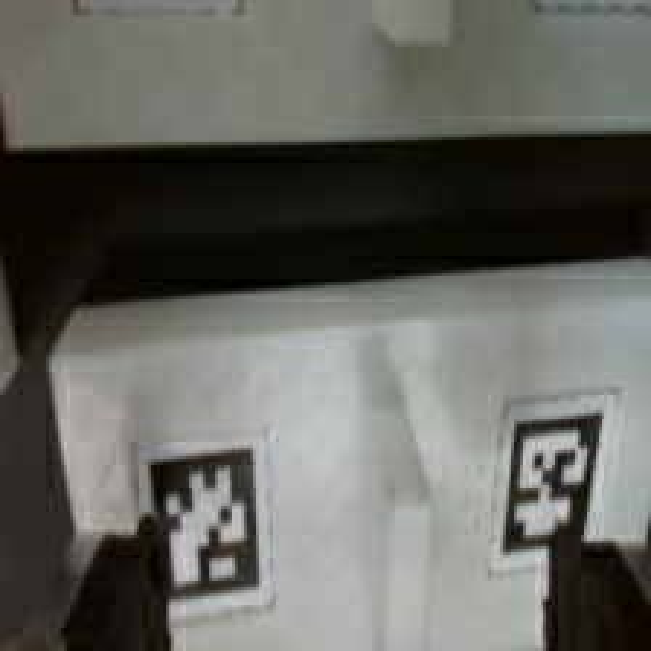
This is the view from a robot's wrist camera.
sensor-to-spot at (632, 512) distance:
10.6 cm.
depth reading for the spot at (483, 605):
10.7 cm.
spatial distance the spot at (611, 480) to the spot at (13, 425):
13.1 cm.
distance the spot at (472, 608) to the spot at (632, 512):
3.9 cm.
the spot at (231, 521) depth:
9.5 cm.
camera depth of the spot at (472, 608):
10.7 cm.
